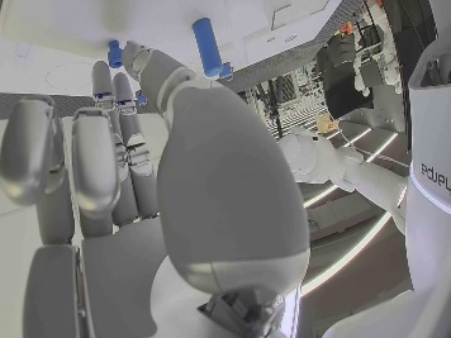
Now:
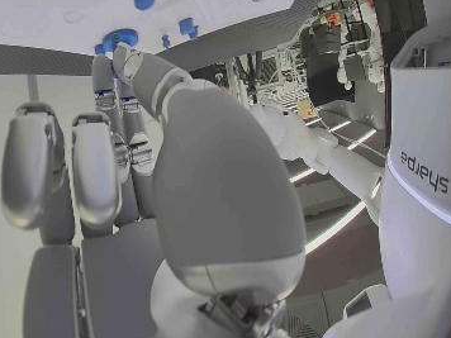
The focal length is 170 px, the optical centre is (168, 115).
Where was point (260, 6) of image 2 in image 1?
[289, 44]
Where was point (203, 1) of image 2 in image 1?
[243, 49]
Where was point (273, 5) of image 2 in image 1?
[299, 41]
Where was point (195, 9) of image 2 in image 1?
[233, 54]
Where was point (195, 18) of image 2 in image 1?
[232, 61]
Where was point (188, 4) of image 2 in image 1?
[229, 52]
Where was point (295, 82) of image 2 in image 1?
[313, 96]
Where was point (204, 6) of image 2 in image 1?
[243, 52]
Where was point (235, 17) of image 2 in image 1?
[266, 55]
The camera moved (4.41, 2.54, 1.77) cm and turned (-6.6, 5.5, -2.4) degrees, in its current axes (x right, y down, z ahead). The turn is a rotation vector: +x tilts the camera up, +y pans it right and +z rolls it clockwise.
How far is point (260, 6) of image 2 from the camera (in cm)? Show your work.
Same point in image 1: (289, 44)
Lens distortion: too large to triangulate
Depth ~ 25.3 cm
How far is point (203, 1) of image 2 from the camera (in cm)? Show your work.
Same point in image 1: (243, 49)
Lens distortion: too large to triangulate
Depth ~ 21.4 cm
